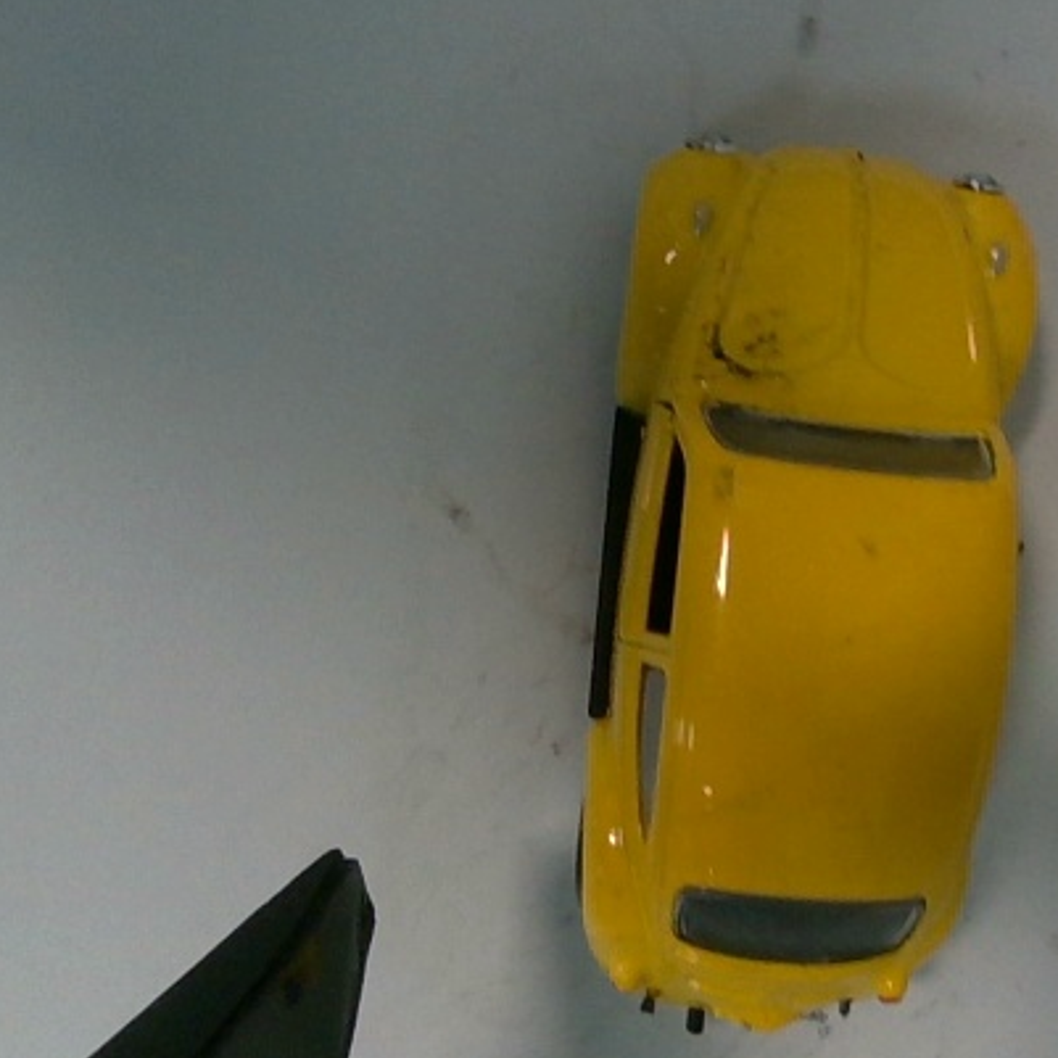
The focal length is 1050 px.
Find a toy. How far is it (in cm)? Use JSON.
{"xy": [816, 573], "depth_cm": 9.8}
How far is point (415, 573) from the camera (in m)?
0.132
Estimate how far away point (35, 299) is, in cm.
12.7
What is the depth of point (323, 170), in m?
0.129
